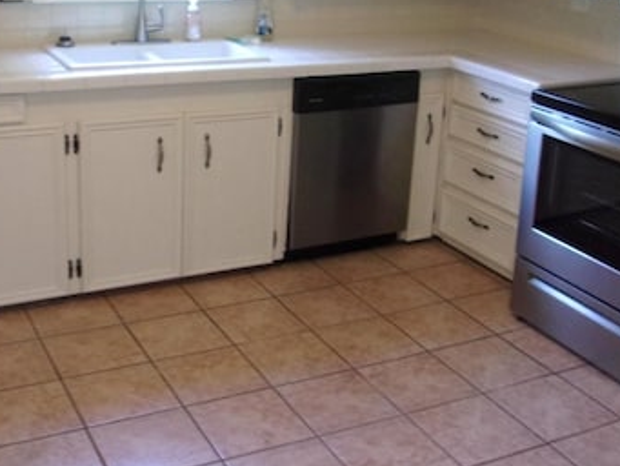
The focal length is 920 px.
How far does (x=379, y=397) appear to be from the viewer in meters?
3.01

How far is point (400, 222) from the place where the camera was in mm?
4133

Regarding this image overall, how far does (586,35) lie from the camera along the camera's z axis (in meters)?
4.03

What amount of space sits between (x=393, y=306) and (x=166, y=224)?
944 millimetres

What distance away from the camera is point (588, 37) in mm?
4019

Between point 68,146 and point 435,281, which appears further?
point 435,281

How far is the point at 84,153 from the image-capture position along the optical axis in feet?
10.9

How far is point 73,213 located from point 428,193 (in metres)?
1.61

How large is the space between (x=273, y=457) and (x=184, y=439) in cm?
27

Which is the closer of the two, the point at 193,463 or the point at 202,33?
the point at 193,463

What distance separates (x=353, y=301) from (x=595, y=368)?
0.94m

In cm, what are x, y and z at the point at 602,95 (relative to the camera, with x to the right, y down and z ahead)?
(104, -49, 325)

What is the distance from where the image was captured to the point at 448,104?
4.01 meters

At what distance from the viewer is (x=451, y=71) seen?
3.95 m

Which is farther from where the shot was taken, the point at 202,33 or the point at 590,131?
the point at 202,33

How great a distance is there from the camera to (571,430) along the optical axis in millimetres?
2888

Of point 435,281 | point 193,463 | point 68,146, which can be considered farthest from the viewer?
point 435,281

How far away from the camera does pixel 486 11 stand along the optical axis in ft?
15.1

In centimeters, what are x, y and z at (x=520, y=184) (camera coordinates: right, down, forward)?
(83, -19, 363)

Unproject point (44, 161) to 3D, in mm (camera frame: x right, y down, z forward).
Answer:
(-953, -258, 3263)

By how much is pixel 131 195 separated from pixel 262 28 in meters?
1.08

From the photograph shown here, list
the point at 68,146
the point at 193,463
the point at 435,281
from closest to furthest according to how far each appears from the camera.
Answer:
the point at 193,463 → the point at 68,146 → the point at 435,281

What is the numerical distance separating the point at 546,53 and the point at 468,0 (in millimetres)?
732
